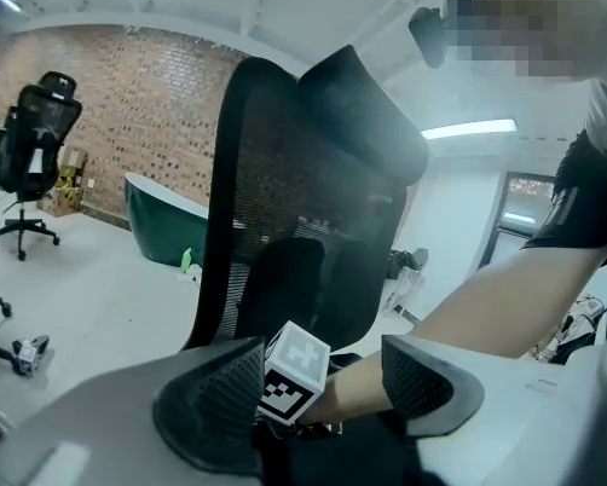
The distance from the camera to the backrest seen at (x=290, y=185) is 11 inches.
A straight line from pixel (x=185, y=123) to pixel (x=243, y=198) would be 90 inches long.
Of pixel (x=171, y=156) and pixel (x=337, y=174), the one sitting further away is pixel (x=171, y=156).
